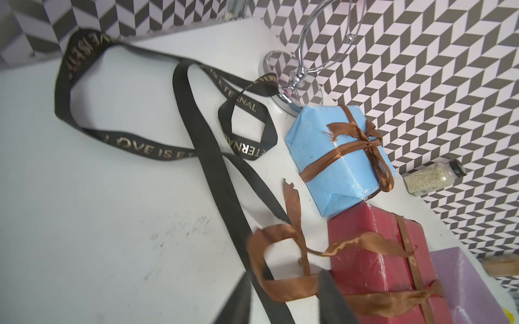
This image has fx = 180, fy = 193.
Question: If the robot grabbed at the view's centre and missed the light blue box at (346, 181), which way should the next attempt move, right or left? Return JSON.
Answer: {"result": "right"}

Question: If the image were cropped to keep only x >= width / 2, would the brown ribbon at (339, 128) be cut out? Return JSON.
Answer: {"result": "no"}

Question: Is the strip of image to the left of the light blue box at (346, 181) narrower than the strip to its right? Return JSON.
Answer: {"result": "no"}

